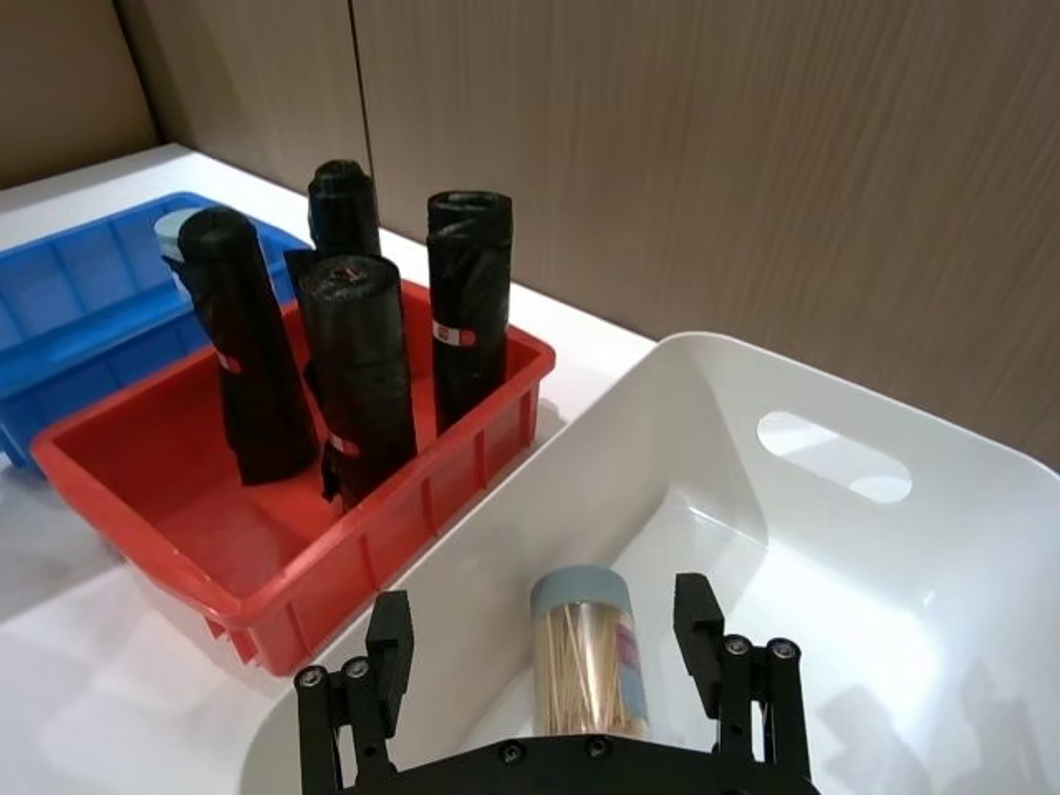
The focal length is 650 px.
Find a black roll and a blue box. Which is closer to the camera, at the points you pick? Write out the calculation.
Black roll: pixel (469, 222), depth ≈ 33.9 cm
Blue box: pixel (96, 315), depth ≈ 53.7 cm
Compare the depths: 33.9 < 53.7
Closer to the camera: black roll
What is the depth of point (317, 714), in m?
0.131
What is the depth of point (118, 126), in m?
0.801
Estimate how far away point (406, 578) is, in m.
0.228
